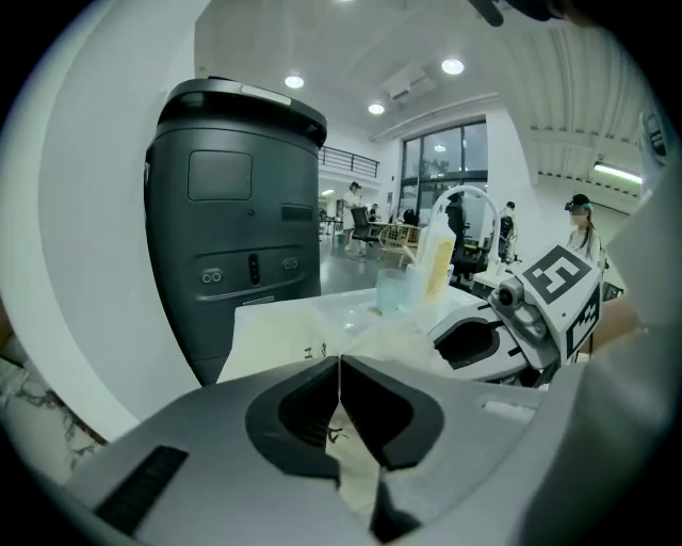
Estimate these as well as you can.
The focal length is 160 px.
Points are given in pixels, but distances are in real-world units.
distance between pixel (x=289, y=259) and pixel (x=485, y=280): 1.079 m
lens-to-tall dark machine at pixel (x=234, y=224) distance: 0.354 m
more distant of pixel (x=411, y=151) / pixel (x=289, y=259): pixel (x=411, y=151)
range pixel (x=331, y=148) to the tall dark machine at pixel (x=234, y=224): 5.892 m
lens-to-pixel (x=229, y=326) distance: 0.404 m
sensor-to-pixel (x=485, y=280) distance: 0.776 m
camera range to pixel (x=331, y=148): 4.560 m
